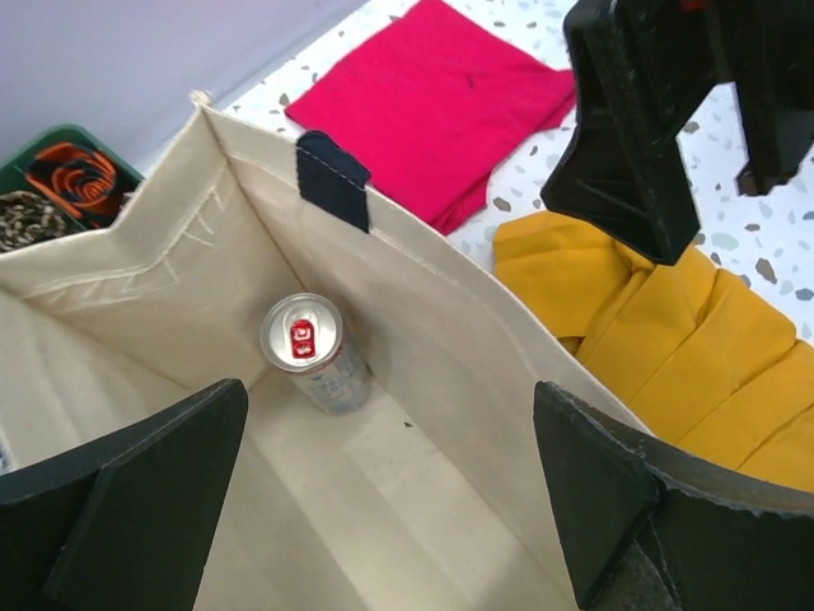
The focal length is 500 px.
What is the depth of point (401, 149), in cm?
50.4
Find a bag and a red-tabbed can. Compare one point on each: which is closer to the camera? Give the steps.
Bag: pixel (405, 503), depth ≈ 38.6 cm
Red-tabbed can: pixel (307, 340), depth ≈ 30.4 cm
Compare the depths: 30.4 < 38.6
Closer: red-tabbed can
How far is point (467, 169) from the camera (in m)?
0.490
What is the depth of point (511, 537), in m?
0.369
